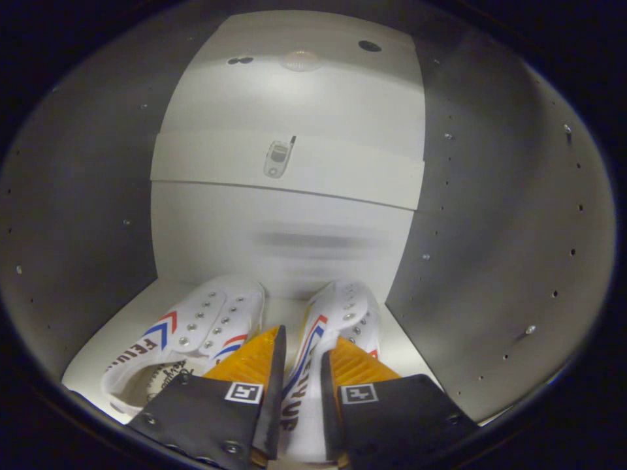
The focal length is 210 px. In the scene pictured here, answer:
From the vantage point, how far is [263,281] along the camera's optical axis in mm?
257

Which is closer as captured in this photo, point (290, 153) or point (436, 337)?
point (436, 337)

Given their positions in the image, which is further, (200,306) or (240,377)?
(200,306)

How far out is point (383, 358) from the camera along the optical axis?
0.174 m

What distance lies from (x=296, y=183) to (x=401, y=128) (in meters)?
0.155

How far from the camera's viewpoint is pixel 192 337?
0.405 feet

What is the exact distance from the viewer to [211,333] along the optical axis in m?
0.134

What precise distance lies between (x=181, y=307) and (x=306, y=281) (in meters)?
0.153

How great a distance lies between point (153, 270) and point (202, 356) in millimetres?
201

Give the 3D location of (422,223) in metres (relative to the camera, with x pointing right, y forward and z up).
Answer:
(0.128, 0.229, 0.016)

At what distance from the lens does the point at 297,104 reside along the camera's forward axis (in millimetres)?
201

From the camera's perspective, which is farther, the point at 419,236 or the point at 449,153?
the point at 419,236

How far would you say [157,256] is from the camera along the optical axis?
0.239 metres

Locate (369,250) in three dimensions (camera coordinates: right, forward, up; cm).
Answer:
(7.0, 25.6, -2.1)

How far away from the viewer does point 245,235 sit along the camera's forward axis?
0.238 m

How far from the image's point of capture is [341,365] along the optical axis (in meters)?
0.091

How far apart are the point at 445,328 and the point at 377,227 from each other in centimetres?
15.1
